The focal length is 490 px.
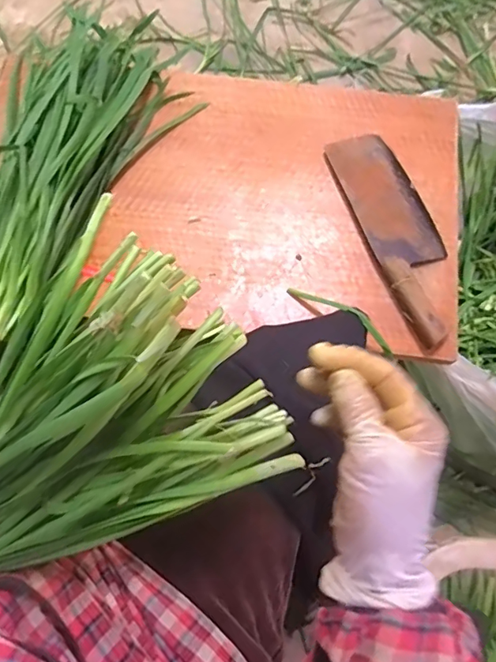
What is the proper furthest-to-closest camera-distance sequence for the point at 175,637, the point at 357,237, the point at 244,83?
1. the point at 244,83
2. the point at 357,237
3. the point at 175,637

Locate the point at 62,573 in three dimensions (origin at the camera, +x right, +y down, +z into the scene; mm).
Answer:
(-126, 165, 334)

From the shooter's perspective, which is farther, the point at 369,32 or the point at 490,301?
the point at 369,32

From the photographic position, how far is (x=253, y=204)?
0.606 m

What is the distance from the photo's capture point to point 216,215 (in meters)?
0.602

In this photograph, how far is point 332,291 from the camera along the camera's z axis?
574 mm

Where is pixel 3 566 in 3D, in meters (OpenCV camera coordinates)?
(-0.147, 0.142, 0.297)

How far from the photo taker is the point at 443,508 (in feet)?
2.681

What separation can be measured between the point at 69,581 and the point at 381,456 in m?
0.230

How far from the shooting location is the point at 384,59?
3.427ft

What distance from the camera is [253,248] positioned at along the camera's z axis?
0.590 meters

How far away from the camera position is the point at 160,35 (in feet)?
3.478

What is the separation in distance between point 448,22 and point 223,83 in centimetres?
70.1

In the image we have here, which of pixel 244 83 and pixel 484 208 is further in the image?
pixel 484 208

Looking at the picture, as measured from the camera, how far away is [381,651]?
24.2 centimetres

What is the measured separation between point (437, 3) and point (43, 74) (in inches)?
35.08

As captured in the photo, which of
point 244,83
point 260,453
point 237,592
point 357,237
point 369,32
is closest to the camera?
point 260,453

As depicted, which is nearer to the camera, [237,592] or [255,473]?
[255,473]

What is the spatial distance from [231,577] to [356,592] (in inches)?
5.67

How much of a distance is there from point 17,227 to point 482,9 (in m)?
1.091

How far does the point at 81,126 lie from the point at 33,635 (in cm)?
51.8

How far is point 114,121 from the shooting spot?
0.605m

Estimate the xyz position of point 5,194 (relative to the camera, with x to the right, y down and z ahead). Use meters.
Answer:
(-0.277, -0.156, 0.563)
